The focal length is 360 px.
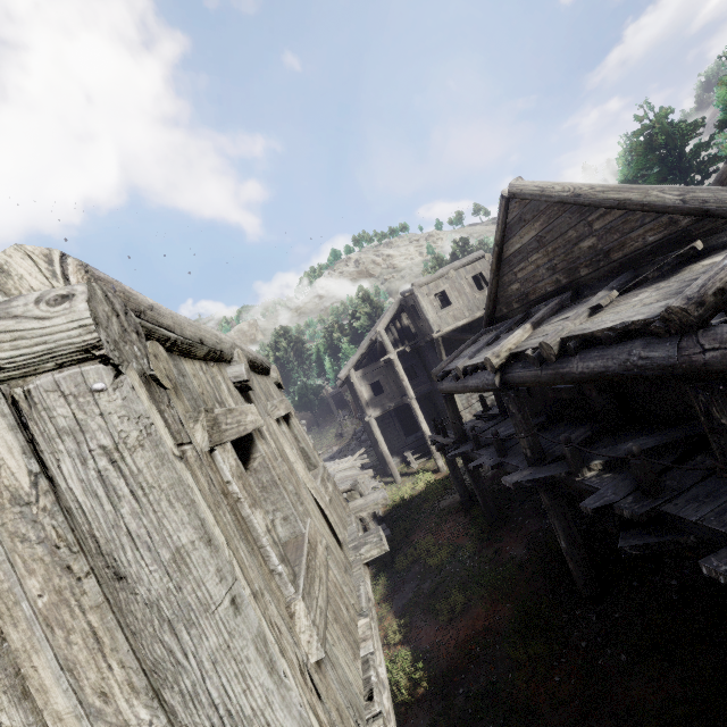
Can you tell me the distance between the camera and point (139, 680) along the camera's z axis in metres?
1.32

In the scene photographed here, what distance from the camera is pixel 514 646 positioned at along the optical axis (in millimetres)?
8211

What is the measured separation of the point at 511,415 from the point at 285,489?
6.59m

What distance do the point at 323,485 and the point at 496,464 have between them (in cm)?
637

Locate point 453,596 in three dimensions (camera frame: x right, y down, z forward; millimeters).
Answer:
(2649, 6848, 10664)

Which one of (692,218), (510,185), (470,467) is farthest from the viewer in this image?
(470,467)

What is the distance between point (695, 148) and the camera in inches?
993

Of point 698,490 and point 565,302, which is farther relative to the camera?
point 565,302

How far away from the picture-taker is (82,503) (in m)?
1.29

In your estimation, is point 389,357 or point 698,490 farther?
point 389,357

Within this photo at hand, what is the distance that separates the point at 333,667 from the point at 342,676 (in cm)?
14

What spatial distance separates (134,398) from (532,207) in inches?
372

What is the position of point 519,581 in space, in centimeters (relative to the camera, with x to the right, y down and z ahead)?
(422, 588, 982)

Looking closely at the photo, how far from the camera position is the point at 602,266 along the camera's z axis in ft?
24.7

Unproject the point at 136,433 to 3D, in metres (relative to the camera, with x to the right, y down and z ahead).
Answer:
(-0.87, 0.27, 1.40)

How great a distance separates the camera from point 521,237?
938cm

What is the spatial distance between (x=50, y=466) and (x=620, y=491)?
23.8ft

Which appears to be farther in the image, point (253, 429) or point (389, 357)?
point (389, 357)

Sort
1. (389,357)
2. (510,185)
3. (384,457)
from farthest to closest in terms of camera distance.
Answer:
(384,457)
(389,357)
(510,185)

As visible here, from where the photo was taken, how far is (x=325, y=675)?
198cm

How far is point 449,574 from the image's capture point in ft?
40.1

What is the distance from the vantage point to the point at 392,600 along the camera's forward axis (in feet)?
42.7

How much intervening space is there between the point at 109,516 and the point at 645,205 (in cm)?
812
